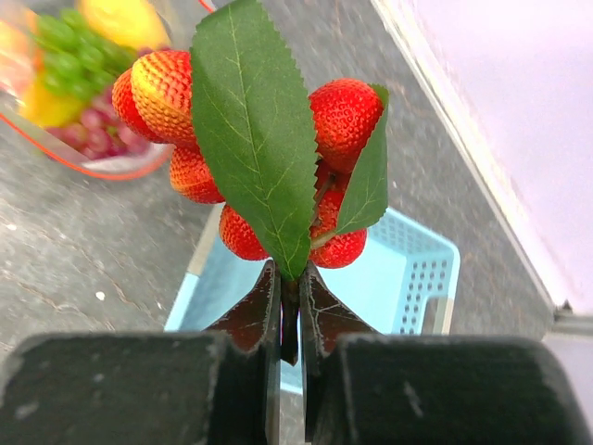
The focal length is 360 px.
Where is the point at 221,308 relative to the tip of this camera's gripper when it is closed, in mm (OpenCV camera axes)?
(-79, 74, 241)

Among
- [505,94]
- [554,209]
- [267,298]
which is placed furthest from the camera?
[554,209]

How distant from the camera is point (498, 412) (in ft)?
0.100

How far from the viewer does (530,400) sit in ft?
0.102

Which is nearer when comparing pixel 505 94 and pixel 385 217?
pixel 385 217

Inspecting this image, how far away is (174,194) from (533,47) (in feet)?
1.685

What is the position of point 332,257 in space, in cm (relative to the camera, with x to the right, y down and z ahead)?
(1.5, 1.4, 15.1)

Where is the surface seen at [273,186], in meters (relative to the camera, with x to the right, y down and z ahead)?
(-0.006, -0.011, 0.104)

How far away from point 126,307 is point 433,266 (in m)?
0.359

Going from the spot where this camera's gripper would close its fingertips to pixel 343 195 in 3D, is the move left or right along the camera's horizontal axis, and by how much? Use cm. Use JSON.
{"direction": "right", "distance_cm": 2.0}

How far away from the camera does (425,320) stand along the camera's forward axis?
18.60 inches

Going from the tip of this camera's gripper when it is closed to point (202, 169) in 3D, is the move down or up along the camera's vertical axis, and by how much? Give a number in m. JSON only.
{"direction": "up", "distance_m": 0.039}

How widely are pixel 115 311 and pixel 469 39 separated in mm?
606

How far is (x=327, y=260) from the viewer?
151mm

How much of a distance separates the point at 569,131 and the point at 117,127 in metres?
0.584

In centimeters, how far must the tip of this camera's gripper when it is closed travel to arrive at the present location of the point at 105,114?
24.1

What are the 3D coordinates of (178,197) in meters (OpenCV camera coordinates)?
(-0.128, -0.029, 0.391)

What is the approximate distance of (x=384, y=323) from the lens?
0.473m

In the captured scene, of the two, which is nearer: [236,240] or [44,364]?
[44,364]

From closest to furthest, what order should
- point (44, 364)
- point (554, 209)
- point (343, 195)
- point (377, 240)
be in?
point (44, 364)
point (343, 195)
point (377, 240)
point (554, 209)

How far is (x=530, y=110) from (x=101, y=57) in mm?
567

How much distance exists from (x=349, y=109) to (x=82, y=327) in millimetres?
327

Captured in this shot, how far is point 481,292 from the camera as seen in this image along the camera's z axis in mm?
566

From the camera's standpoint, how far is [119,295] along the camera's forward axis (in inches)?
13.79

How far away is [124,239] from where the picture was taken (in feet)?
1.184

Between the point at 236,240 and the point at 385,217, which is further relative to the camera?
the point at 385,217

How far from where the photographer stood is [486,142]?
61.1 cm
